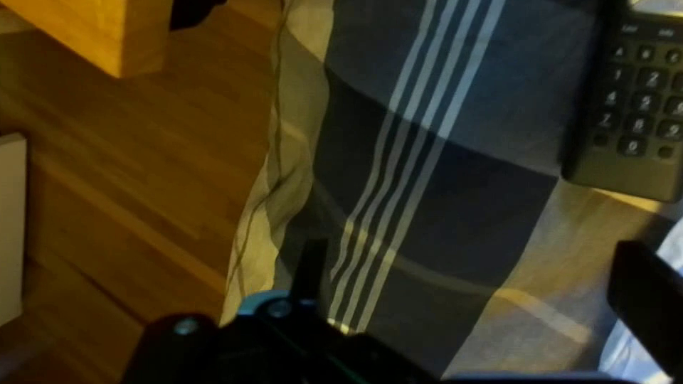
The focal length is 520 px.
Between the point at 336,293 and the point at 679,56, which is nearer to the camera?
the point at 679,56

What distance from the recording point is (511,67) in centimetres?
23.5

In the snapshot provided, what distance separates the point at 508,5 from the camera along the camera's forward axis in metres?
0.227

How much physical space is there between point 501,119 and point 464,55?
35 millimetres

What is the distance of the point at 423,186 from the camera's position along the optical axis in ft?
0.897

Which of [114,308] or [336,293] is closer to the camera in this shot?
[336,293]

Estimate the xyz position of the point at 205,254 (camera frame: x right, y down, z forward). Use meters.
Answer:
(-0.373, 0.174, 1.458)

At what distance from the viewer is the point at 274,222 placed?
1.317 ft

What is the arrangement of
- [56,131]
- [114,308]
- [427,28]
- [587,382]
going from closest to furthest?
[587,382] → [427,28] → [56,131] → [114,308]

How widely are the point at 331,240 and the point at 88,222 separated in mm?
1527

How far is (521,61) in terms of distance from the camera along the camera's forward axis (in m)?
0.232

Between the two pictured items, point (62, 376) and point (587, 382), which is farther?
point (62, 376)

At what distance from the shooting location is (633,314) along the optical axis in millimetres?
141

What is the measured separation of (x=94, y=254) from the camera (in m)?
1.692

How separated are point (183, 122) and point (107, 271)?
2.210ft

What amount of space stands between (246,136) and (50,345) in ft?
4.644

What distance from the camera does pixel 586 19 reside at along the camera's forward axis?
21.3 cm

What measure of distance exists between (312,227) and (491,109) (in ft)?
0.482

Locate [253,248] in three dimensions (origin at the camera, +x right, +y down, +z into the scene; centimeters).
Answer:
(-7.1, 4.6, 43.0)

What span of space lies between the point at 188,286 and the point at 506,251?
1404 millimetres

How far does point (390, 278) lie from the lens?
0.981 ft

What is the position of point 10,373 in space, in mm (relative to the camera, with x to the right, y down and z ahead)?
(-1426, 787, 2320)

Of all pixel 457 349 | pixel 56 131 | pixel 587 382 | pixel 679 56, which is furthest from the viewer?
pixel 56 131
